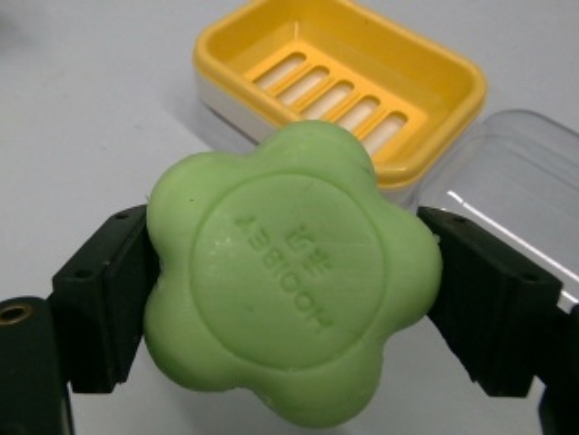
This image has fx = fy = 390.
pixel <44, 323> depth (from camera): 5.8 cm
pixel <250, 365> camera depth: 6.9 cm
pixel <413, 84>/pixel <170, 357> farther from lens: pixel <413, 84>
